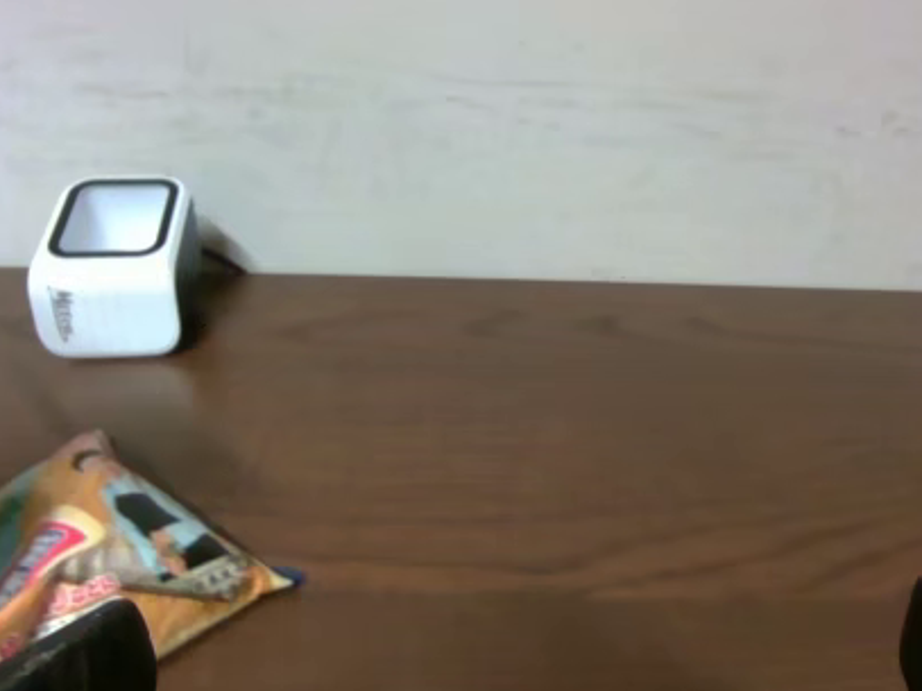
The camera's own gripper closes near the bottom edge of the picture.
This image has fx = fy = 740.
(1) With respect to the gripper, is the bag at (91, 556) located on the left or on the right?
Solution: Left.
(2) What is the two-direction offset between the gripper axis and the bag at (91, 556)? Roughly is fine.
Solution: 17 cm left, then 11 cm down.
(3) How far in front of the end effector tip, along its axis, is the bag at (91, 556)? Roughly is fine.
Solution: 16 cm.
